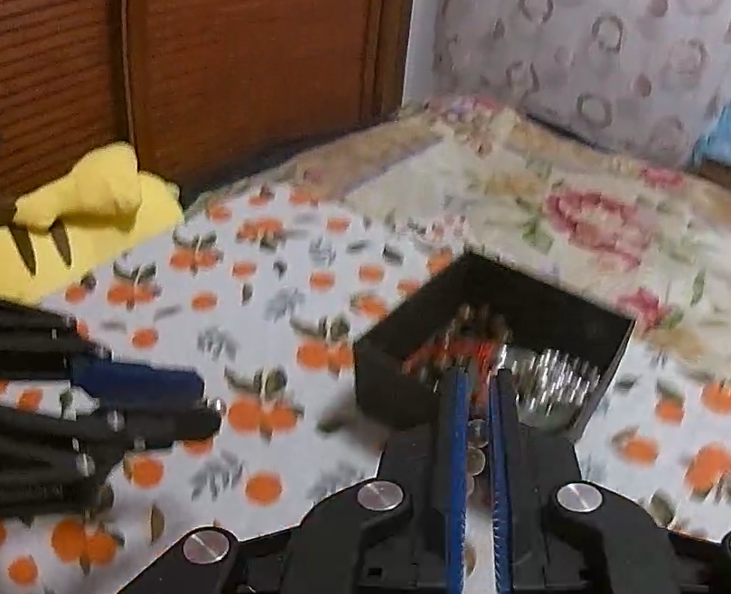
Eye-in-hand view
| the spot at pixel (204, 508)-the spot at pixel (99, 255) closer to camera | The spot at pixel (204, 508) |
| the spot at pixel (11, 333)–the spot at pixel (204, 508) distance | 0.142 m |
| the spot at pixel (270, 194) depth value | 0.558 m |
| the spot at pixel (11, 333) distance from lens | 0.206 m |
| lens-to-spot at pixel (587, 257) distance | 0.991 m |
